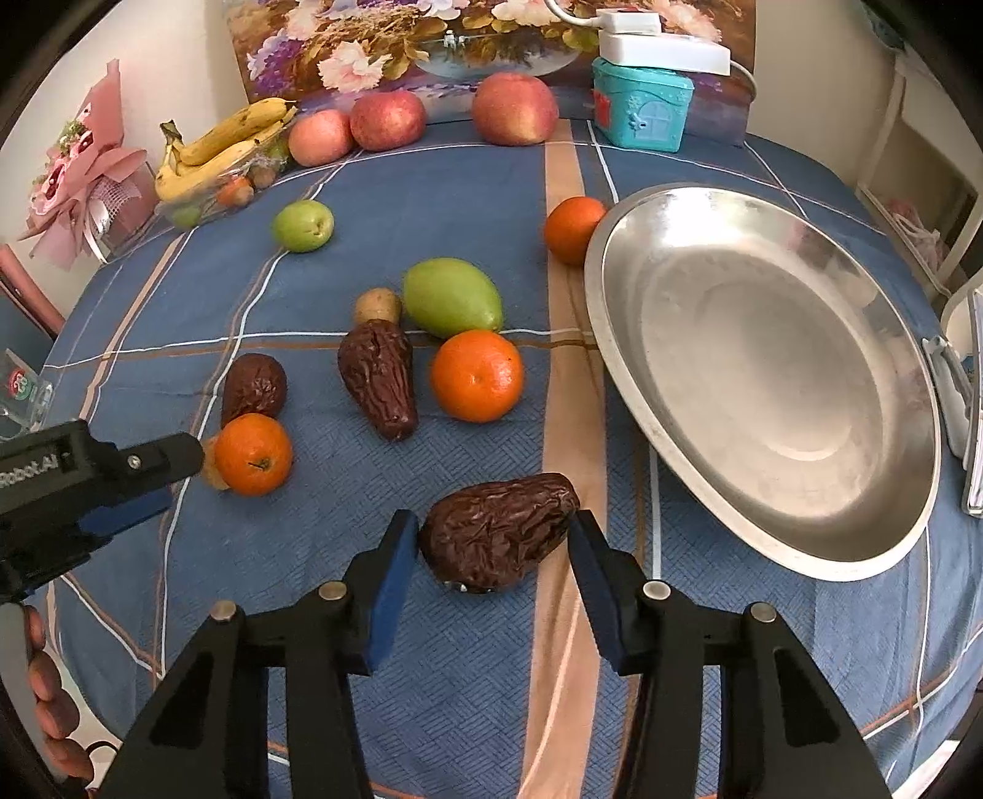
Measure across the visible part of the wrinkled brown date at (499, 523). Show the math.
Actual size ≈ 3.4 cm
Endpoints: (489, 482), (514, 585)
Apparent size = √((514 - 489)² + (585 - 482)²) = 106 px
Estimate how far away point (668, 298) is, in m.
0.17
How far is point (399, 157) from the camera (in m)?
0.27
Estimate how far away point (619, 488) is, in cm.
13.6
